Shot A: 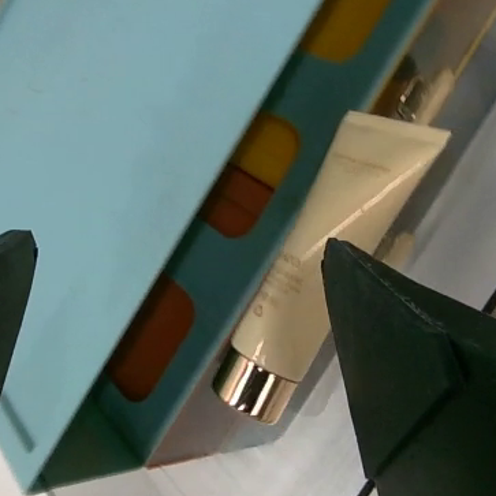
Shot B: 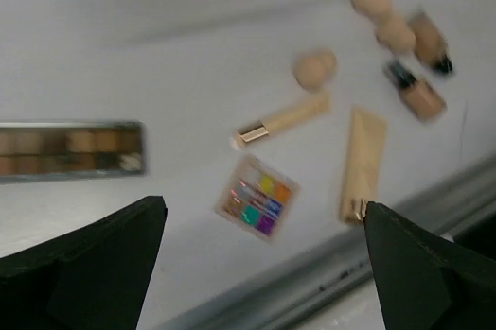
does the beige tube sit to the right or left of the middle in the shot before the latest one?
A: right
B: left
A
